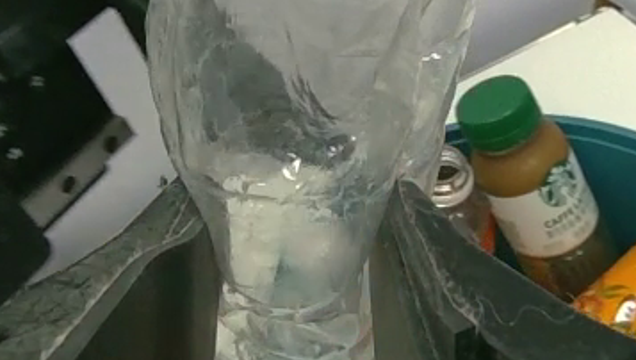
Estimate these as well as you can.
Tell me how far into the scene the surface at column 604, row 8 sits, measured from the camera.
about 90.7 cm
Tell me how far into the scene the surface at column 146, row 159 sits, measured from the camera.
about 82.2 cm
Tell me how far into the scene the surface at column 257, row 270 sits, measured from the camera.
about 13.7 cm
